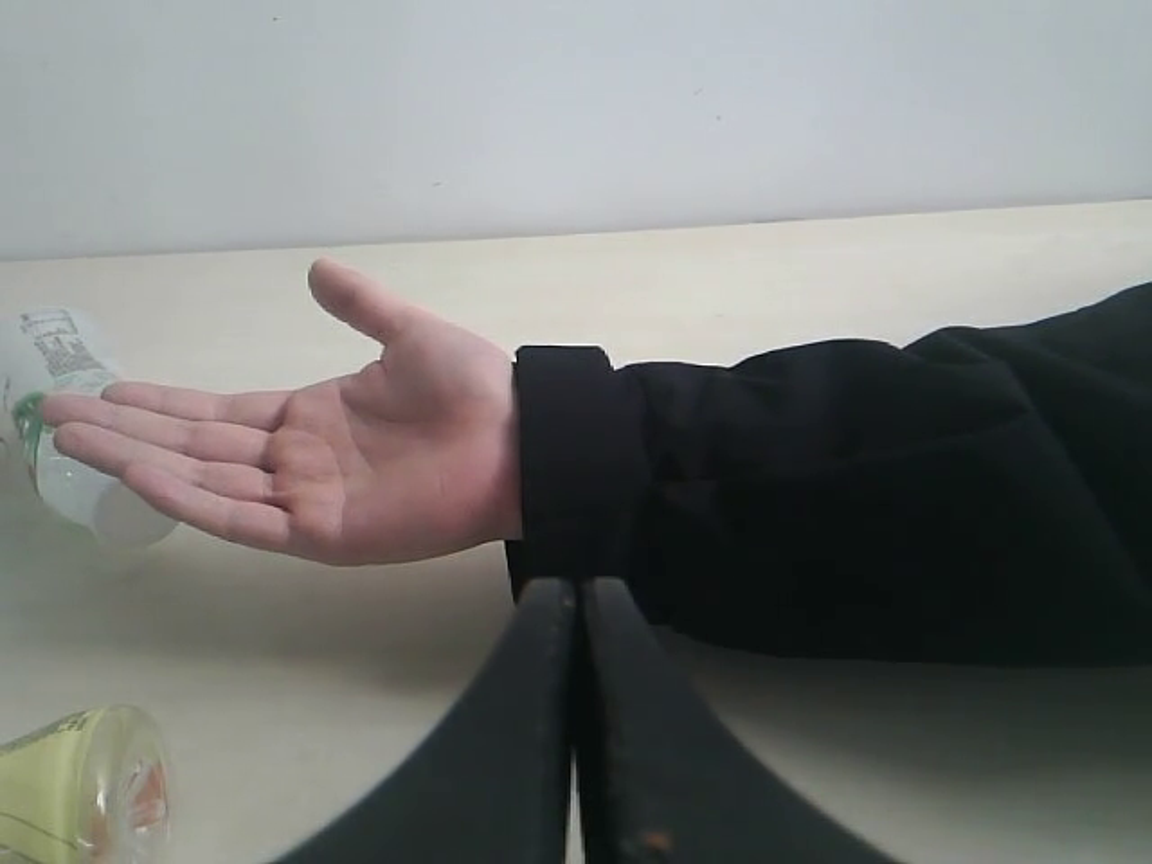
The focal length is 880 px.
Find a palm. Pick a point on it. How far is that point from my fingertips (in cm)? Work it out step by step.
Where the fingertips would meet: pixel (585, 645), depth ≈ 12.0 cm
Palm: pixel (308, 452), depth ≈ 30.5 cm
Forward = object depth − fingertip depth = 30.5 − 12.0 = 18.5 cm
Right of the fingertips ≈ -9.2 cm
Down from the fingertips ≈ -1.4 cm
Straight-line distance = √(forward² + right² + down²) = √(18.5² + (-9.2)² + (-1.4)²) = 20.7 cm
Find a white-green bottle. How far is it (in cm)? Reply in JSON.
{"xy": [45, 360], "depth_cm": 43.0}
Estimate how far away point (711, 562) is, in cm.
27.4
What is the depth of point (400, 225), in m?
0.684
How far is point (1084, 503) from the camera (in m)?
0.244
